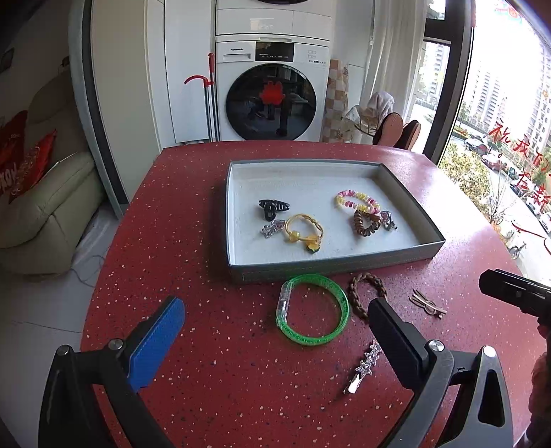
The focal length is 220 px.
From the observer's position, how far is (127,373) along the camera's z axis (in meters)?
0.049

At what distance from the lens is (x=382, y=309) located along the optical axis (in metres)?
0.089

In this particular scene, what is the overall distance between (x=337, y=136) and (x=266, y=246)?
125.6 cm

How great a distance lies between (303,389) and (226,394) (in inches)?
2.64

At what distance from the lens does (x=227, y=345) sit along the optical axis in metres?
0.177

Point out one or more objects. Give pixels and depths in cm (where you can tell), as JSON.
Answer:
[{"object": "small silver clip", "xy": [273, 229], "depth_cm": 27.7}, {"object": "grey tray", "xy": [237, 219], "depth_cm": 29.5}, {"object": "red speckled table", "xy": [209, 383], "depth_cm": 14.8}, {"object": "green bangle", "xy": [312, 309]}, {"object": "washing machine", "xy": [271, 88], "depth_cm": 98.8}, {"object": "yellow hair tie", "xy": [303, 232]}]

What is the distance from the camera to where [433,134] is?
834 millimetres

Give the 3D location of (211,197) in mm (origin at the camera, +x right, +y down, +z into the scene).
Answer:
(-101, -43, 335)

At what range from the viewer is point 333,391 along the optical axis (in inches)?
5.74

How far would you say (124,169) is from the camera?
0.844 meters

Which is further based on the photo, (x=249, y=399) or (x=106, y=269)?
(x=106, y=269)

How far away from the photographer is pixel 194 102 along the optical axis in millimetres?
983

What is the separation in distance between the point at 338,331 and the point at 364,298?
0.060 metres

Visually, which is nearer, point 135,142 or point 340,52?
point 135,142

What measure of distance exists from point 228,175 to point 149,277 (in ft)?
0.596

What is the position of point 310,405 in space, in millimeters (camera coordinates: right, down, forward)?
(30, 154, 137)

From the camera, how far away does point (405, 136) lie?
82.6 cm

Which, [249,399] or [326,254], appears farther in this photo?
[326,254]
